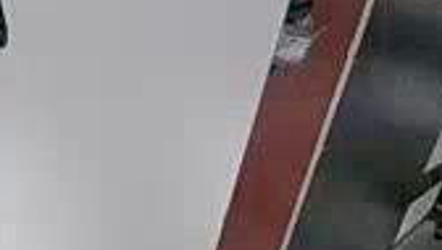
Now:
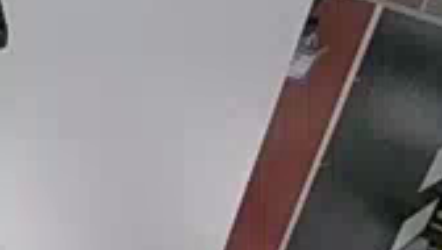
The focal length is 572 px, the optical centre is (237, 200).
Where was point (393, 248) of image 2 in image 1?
[399, 232]
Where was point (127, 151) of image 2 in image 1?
[119, 117]
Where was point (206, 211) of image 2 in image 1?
[203, 182]
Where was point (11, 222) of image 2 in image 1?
[6, 187]
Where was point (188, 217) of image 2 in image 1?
[185, 187]
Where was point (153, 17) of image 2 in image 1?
out of view
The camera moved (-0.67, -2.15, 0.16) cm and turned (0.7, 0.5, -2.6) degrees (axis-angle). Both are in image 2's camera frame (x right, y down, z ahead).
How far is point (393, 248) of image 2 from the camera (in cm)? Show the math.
Same point in image 1: (399, 232)
Lens distortion: small
With the camera's turn undone = (399, 232) rotated by (-0.7, -0.5, 2.6) degrees = (392, 246)
Shift in y = 246 - 248 = -2 px, too small to triangulate
Depth by eye ≈ 621.6 cm
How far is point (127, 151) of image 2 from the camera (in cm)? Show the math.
Same point in image 1: (119, 117)
Lens distortion: small
With the camera's turn undone = (119, 117) rotated by (-0.7, -0.5, 2.6) degrees = (118, 119)
Shift in y = 119 - 151 = -32 px
Pixels from centre = 119 - 200 = -81 px
Depth = (focal length · move down - pixels from centre · move ahead) / shift = (572 · (-2.15) - (-81) · 0.16) / (-32) = (-1229.8 - (-12.96)) / (-32) = -1216.84 / (-32) = 38.0 cm
